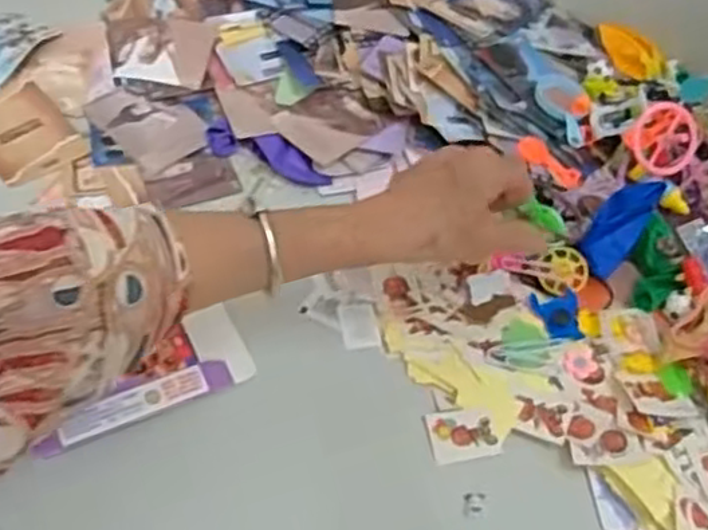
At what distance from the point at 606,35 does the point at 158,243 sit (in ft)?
1.603

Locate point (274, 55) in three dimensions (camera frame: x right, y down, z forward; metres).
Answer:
(-0.061, -0.160, 0.658)

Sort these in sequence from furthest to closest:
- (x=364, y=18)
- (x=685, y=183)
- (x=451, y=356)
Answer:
(x=364, y=18)
(x=685, y=183)
(x=451, y=356)

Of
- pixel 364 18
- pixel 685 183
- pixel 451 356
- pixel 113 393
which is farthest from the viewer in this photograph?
pixel 364 18

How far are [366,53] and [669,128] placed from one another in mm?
231

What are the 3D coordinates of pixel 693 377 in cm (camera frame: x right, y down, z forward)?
(21.1, 7.0, 51.9)

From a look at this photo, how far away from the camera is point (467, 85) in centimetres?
63.3

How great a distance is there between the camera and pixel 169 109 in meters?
0.628

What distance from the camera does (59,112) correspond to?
2.016 feet

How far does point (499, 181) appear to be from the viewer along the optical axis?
488 mm

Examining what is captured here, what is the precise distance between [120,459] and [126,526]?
0.122 feet

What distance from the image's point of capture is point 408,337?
53.2cm

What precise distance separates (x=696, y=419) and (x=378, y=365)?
19.5 centimetres

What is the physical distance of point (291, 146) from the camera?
611 millimetres

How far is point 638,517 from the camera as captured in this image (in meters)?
0.471

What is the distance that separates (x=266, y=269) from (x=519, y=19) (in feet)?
1.342

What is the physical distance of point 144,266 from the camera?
383 millimetres

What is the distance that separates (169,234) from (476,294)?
0.755 ft

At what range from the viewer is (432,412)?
50.4 cm

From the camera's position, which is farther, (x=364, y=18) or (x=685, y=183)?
(x=364, y=18)

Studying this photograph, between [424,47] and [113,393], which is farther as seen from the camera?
[424,47]

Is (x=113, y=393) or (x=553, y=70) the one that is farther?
(x=553, y=70)

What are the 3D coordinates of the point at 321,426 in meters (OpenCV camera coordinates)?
(-0.019, 0.095, 0.493)
